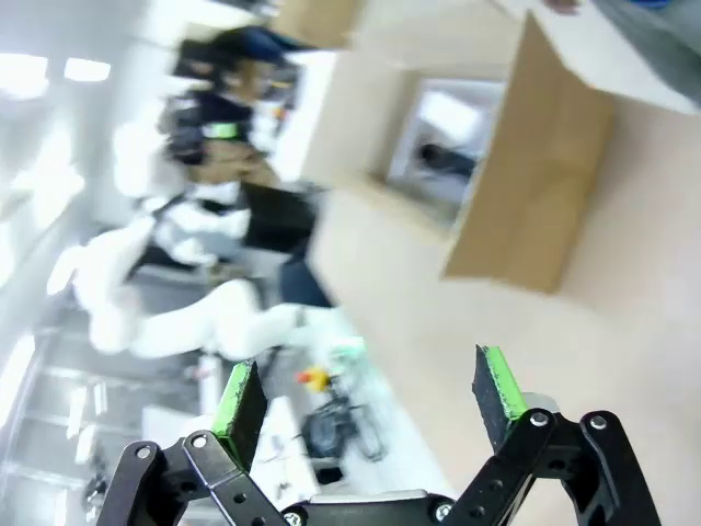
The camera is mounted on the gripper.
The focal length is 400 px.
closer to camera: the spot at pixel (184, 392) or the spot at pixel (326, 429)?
spot at pixel (326, 429)
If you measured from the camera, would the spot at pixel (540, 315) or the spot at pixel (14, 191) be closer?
spot at pixel (540, 315)
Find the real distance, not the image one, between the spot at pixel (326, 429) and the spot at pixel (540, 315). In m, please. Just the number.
0.838
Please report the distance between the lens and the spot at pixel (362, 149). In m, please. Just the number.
0.689
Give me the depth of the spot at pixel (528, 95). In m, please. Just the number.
0.318
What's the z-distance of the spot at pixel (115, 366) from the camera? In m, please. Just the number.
3.830
